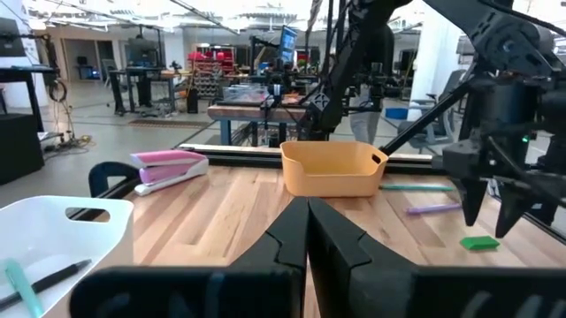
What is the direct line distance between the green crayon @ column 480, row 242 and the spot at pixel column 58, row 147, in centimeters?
448.4 cm.
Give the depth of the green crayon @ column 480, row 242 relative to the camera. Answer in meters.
0.421 m.
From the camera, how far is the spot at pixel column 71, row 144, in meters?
3.668 m.
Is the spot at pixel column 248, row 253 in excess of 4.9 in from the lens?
No.
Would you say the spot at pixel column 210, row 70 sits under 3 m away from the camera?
No.
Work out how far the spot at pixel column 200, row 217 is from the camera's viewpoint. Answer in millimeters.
474 mm.
